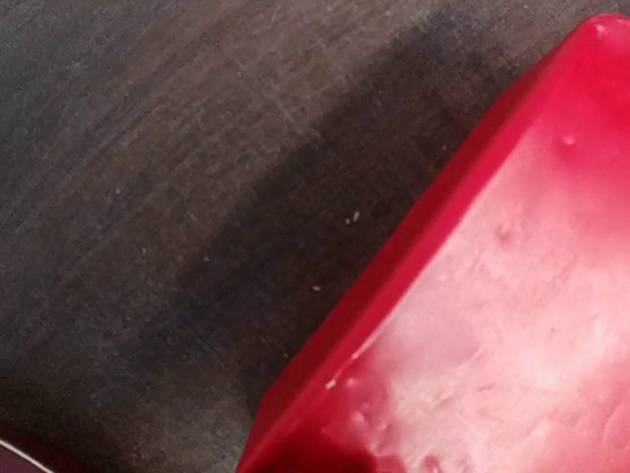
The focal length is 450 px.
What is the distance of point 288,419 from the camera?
0.304 feet

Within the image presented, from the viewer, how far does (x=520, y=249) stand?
94 millimetres

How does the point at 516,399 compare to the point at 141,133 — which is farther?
the point at 141,133

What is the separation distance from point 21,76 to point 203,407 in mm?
161

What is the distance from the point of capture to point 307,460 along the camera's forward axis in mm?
92

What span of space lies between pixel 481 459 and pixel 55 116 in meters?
0.19

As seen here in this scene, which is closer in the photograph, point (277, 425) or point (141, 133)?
point (277, 425)

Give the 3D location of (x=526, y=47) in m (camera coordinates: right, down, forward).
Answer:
(0.089, -0.081, 0.165)

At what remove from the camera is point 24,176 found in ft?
0.52

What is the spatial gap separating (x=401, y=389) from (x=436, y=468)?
22 mm

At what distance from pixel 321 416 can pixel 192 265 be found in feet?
0.28

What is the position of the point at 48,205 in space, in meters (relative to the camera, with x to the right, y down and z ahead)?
(-0.107, -0.013, 0.158)

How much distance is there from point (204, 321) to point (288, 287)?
33mm

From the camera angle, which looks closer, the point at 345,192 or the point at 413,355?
the point at 413,355

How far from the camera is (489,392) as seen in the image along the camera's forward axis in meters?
0.09

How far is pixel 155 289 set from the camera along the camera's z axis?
0.16m

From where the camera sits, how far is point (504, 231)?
0.09 meters

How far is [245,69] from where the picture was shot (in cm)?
16.3

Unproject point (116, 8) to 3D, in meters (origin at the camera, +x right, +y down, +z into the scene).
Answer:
(-0.086, -0.099, 0.165)

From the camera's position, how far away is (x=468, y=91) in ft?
0.53

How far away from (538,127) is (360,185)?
74mm
